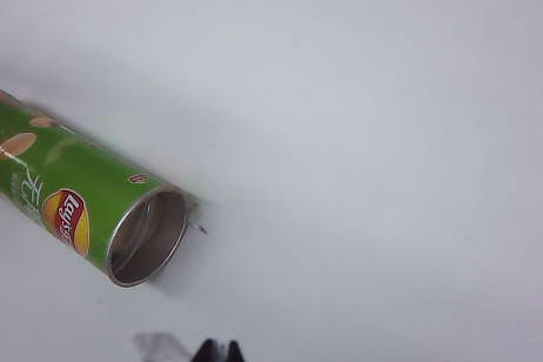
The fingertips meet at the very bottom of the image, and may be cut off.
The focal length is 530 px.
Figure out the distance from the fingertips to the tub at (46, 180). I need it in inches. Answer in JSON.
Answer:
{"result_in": 10.6}
